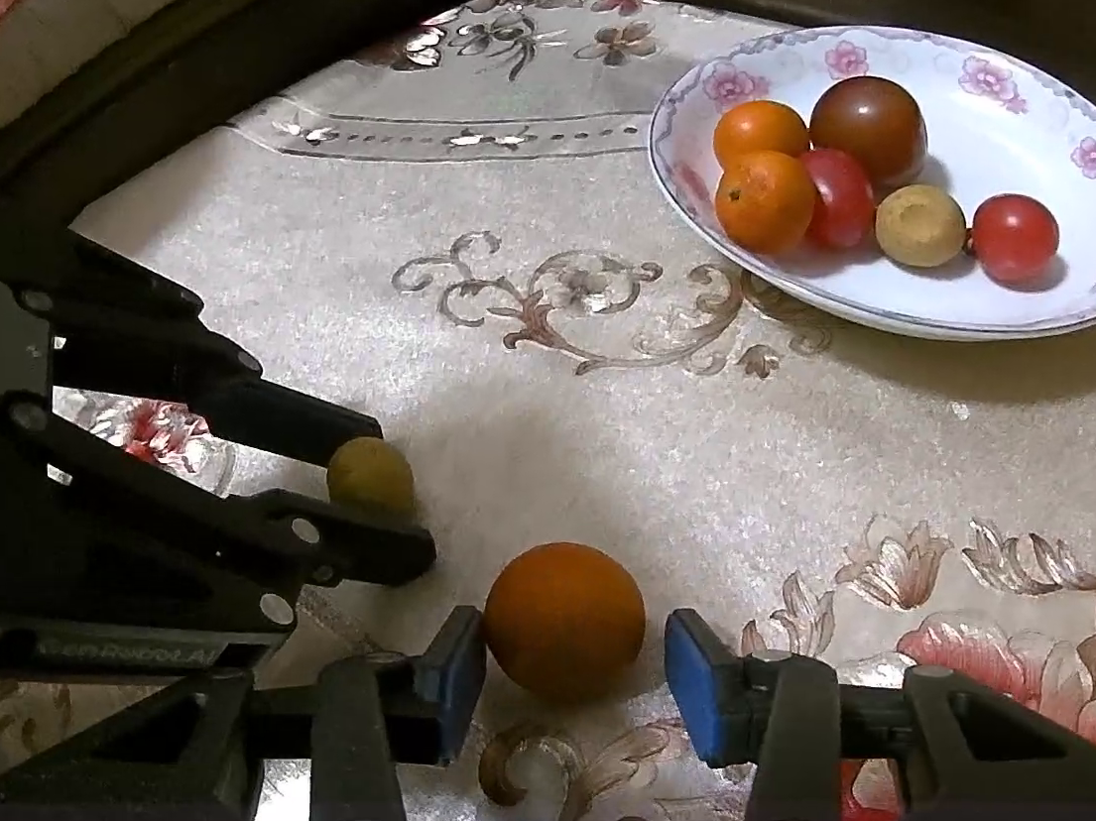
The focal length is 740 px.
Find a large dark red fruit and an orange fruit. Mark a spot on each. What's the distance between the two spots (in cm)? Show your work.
Large dark red fruit: pixel (866, 117), depth ≈ 20.9 cm
Orange fruit: pixel (563, 614), depth ≈ 13.1 cm
Difference across the image ≈ 16.8 cm
Depth difference = 20.9 − 13.1 = 7.8 cm
Distance = √(difference across the image² + depth difference²) = √(16.8² + 7.8²) = 18.5 cm
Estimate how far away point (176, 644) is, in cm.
10.6
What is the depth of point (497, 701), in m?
0.166
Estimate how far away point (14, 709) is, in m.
0.176
